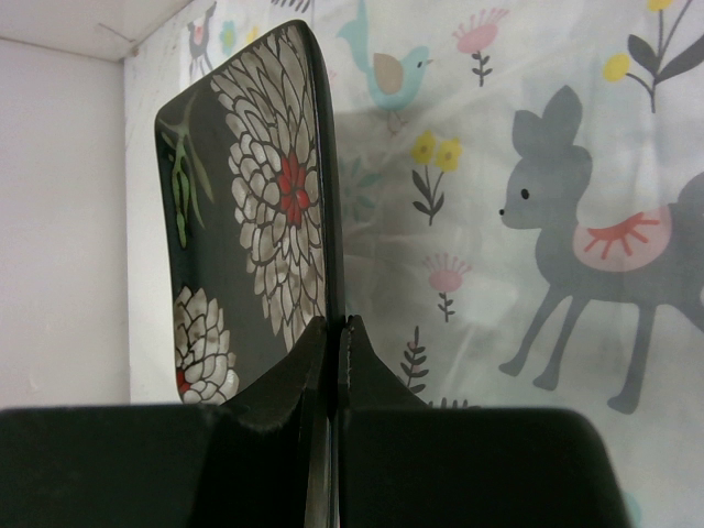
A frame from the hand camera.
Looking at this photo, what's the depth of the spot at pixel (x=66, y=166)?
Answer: About 22.9 in
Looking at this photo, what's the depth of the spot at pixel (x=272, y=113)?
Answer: About 7.1 in
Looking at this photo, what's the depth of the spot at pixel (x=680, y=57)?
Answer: About 4.7 in
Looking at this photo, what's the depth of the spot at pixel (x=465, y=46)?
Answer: About 6.8 in
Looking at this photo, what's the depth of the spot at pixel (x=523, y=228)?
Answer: About 6.3 in
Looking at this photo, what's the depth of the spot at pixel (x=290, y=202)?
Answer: About 7.1 in
